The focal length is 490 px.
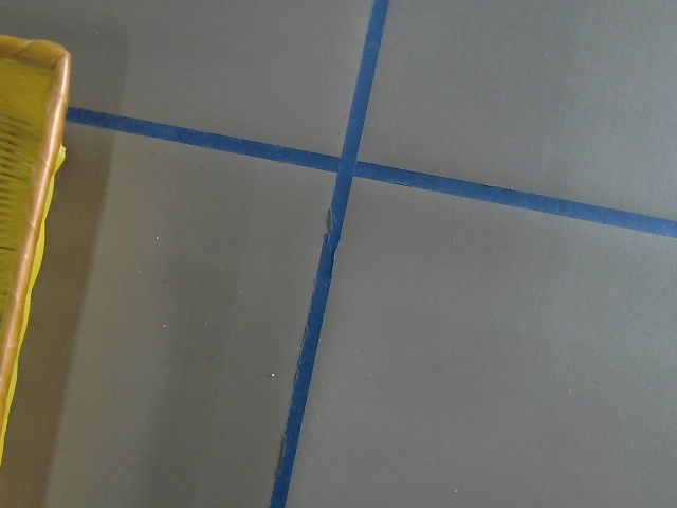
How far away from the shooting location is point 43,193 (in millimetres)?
257

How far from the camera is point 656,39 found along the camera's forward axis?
30.3cm

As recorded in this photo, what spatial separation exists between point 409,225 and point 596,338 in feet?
0.443

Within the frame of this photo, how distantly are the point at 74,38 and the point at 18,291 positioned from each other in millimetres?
175

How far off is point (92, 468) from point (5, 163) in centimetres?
20.6

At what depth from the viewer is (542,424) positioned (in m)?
0.306

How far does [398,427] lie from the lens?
0.311 m

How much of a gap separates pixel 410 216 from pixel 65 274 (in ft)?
0.750

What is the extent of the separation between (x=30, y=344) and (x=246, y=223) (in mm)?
165

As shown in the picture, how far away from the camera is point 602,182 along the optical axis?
30.5 centimetres

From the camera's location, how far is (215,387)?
317 millimetres

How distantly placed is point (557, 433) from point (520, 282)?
97mm

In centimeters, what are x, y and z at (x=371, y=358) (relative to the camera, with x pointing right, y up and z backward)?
(2.0, -6.8, -31.2)

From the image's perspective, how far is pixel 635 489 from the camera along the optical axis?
0.995 ft

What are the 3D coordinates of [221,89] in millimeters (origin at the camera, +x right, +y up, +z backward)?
(-77, 106, -317)

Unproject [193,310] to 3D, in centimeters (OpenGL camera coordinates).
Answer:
(-9.5, -3.8, -31.7)

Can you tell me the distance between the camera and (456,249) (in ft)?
1.015

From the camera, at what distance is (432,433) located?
31.0cm
